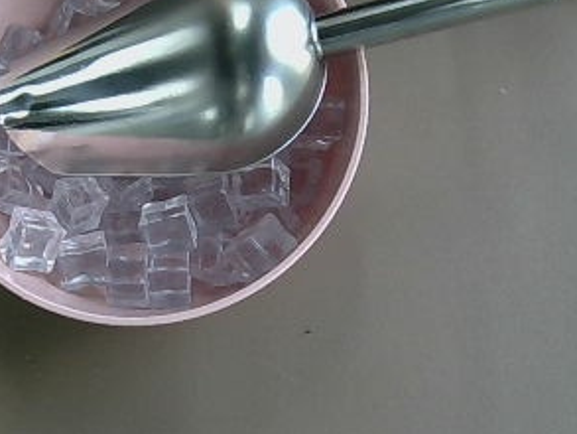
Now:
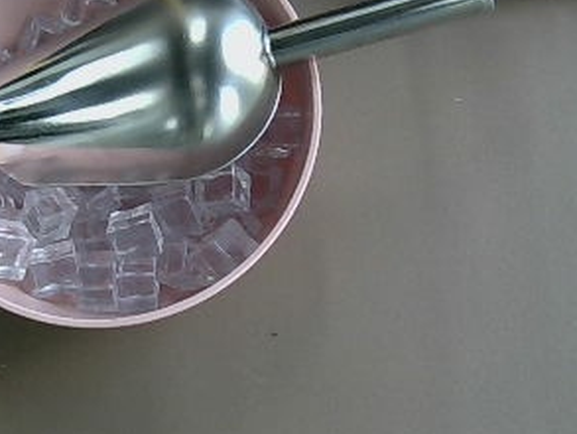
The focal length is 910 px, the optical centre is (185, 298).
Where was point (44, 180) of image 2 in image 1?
[74, 169]
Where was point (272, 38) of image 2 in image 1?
[319, 26]
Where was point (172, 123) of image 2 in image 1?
[211, 113]
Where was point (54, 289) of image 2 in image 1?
[83, 281]
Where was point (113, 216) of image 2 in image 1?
[145, 207]
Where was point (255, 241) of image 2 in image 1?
[294, 238]
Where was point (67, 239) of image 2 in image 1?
[98, 231]
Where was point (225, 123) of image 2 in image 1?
[268, 114]
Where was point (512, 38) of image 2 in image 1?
[563, 28]
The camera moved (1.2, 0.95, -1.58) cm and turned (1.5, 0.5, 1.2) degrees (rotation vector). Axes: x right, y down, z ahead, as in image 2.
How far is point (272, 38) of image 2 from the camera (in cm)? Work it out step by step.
Match in image 1: (319, 26)
Lens distortion: small
With the camera's turn undone = (319, 26) rotated by (-1.5, -0.5, -1.2) degrees = (305, 49)
Shift in x = 305 - 272 = 33 px
Pixels from centre = 305 - 185 = 120 px
Depth = (focal length × move right - pixels from centre × move ahead) / shift = (910 × 1.2 - 120 × (-1.58)) / 33 = (1092 - (-189.6)) / 33 = 1281.6 / 33 = 38.8 cm
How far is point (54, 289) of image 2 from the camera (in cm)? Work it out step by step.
Match in image 1: (83, 281)
Lens distortion: small
With the camera's turn undone = (83, 281) rotated by (-1.5, -0.5, -1.2) degrees = (75, 307)
Shift in x = 75 - 54 = 21 px
Pixels from centre = 75 - 185 = -110 px
Depth = (focal length × move right - pixels from centre × move ahead) / shift = (910 × 1.2 - (-110) × (-1.58)) / 21 = (1092 - 173.8) / 21 = 918.2 / 21 = 43.7 cm
